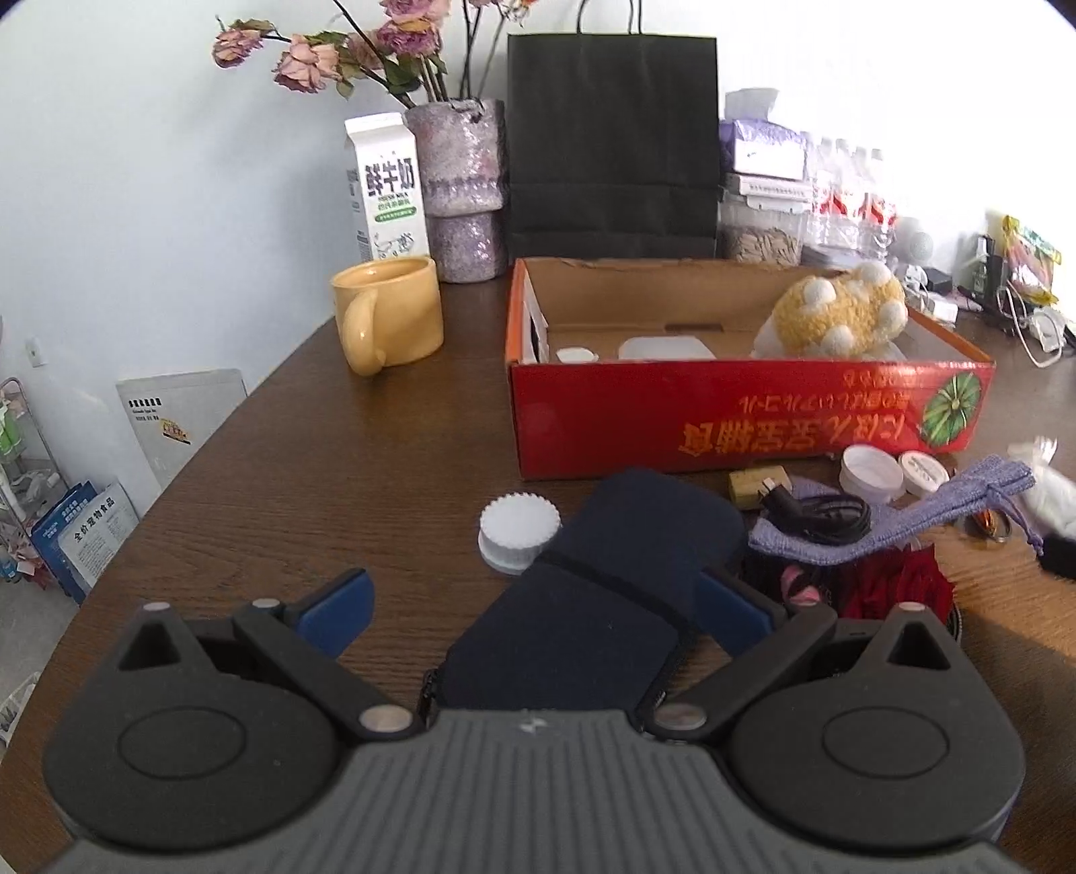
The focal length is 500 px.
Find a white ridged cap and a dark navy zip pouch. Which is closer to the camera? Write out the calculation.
White ridged cap: pixel (516, 527), depth ≈ 22.5 cm
Dark navy zip pouch: pixel (593, 598), depth ≈ 17.3 cm
Comparison: 17.3 < 22.5
Answer: dark navy zip pouch
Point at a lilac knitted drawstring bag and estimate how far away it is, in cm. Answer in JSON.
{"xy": [941, 504], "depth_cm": 16.8}
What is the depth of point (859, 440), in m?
0.262
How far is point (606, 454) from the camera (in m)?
0.266
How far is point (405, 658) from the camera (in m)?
0.190
